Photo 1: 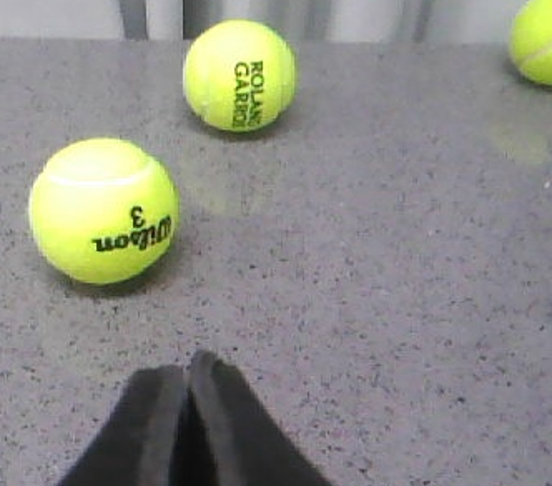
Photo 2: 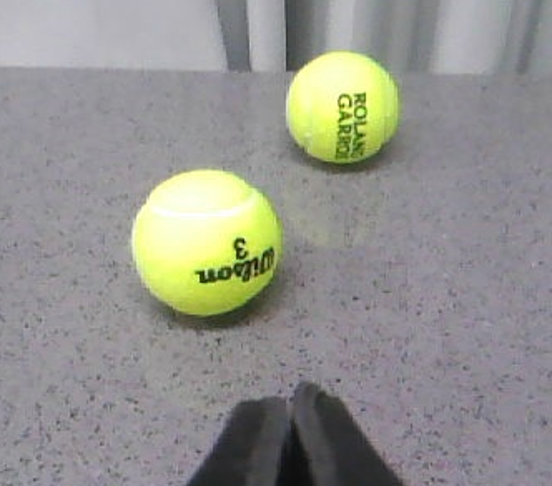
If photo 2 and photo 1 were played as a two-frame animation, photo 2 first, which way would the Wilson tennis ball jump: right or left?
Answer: Left.
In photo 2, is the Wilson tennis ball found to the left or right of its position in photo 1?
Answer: Right.
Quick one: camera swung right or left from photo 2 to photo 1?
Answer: Right.
